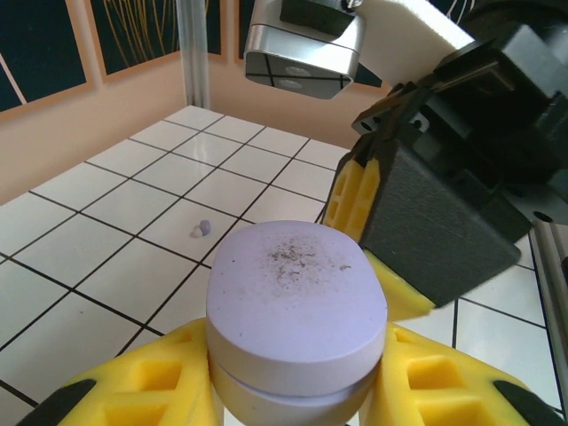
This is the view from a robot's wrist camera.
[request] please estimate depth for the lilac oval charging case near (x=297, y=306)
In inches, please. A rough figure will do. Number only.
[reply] 3
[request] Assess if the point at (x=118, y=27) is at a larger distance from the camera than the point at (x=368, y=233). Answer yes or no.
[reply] yes
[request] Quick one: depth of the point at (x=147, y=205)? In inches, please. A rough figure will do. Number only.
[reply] 20
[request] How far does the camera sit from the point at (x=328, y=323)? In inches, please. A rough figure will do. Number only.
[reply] 3
